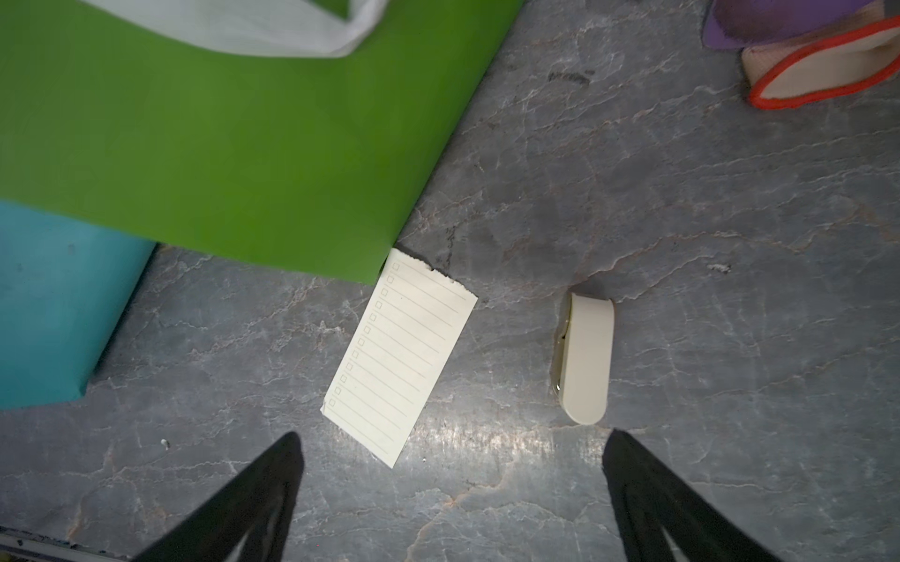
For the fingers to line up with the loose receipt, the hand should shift 40 millimetres left.
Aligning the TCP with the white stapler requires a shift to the right.
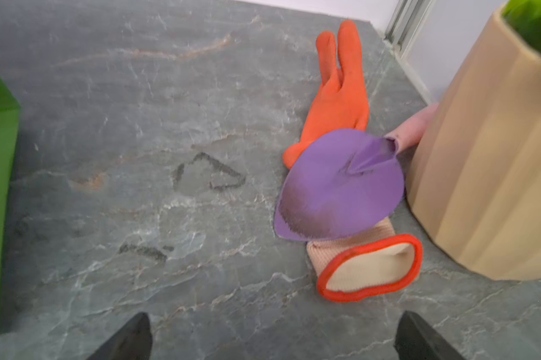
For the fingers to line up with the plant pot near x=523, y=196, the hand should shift 133 millimetres right.
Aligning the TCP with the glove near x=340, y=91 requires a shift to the right.
